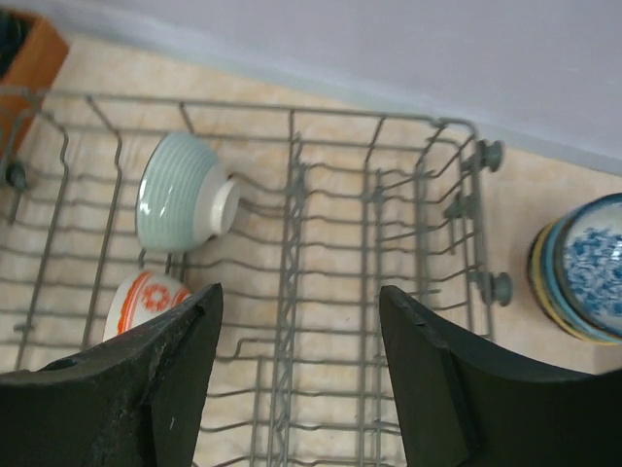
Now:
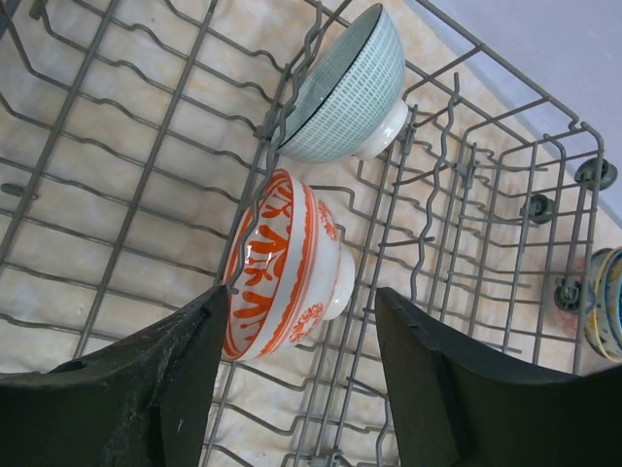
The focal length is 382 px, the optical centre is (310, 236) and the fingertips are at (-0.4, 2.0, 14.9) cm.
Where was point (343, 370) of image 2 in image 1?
[284, 410]
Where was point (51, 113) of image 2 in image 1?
[34, 273]
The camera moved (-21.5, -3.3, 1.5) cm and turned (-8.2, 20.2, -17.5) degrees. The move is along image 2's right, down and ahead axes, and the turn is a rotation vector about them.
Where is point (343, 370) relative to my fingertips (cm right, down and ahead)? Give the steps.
Same point in image 1: (284, 410)
Lens distortion: small
Without the rotation = (284, 410) rotated by (8.2, -20.2, 17.5) degrees = (98, 326)
Disparity in x = 98 - 343 = -245 px
Pixels from centre = 98 - 310 = -212 px
Depth = (focal length · move right - pixels from centre · move ahead) / disparity = (382 · (-21.5) - (-212) · 1.5) / (-245) = (-8213 - (-318)) / (-245) = -7895 / (-245) = 32.2 cm
Right of the camera = (x - centre x) · depth / focal length = (343 - 310) · 32.2 / 382 = 2.8 cm
Down from the camera = (y - centre y) · depth / focal length = (370 - 236) · 32.2 / 382 = 11.3 cm
Offset = (right, down, depth) - fingertips = (2.8, 11.3, 32.2) - (-0.4, 2.0, 14.9) = (3.2, 9.3, 17.3) cm
Would the fingertips close on that exact spot? no
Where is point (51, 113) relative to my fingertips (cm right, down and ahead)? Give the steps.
Same point in image 1: (34, 273)
Lens distortion: small
Without the rotation = (34, 273) rotated by (8.2, -20.2, 17.5) degrees = (-251, 71)
Disparity in x = -251 - 51 = -302 px
Pixels from centre = -251 - 310 = -561 px
Depth = (focal length · move right - pixels from centre · move ahead) / disparity = (382 · (-21.5) - (-561) · 1.5) / (-302) = (-8213 - (-841.5)) / (-302) = -7371.5 / (-302) = 24.4 cm
Right of the camera ≈ -16.8 cm
Down from the camera ≈ -8.0 cm
Offset = (right, down, depth) - fingertips = (-16.8, -8.0, 24.4) - (-0.4, 2.0, 14.9) = (-16.4, -10.0, 9.5) cm
Would the fingertips close on that exact spot? no
